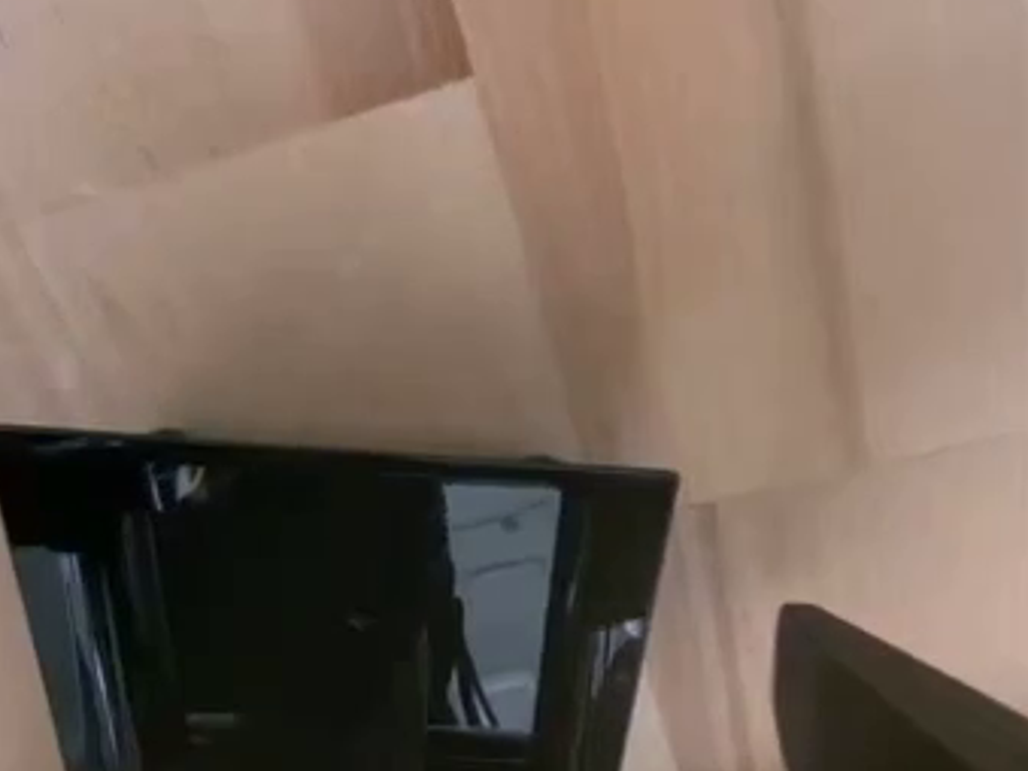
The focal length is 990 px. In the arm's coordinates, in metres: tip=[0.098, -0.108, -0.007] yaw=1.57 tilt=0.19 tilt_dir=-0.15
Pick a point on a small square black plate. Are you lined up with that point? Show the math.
Small square black plate: pixel (468, 611)
Going straight down, the gripper lands at: (612, 647)
Error right in the picture ≈ -0.015 m
Error up in the picture ≈ 0.012 m
Picture right, in the arm's axes = (cos(yaw), sin(yaw)) = (cos(1.57), sin(1.57)) = (0.001, 1.000)
Picture up, in the arm's axes = (-sin(yaw), cos(yaw)) = (-1.000, 0.001)
Move = error right × picture right + error up × picture up = -0.015 × (0.001, 1.000) + 0.012 × (-1.000, 0.001) = (-0.012, -0.015) m
Goal = tip + move = (0.098, -0.108) + (-0.012, -0.015) = (0.086, -0.123) m
Distance to move = √((-0.012)² + (-0.015)²) = 0.019 m
Lined up (within 0.02 m)? 0.019 < 0.02, so yes
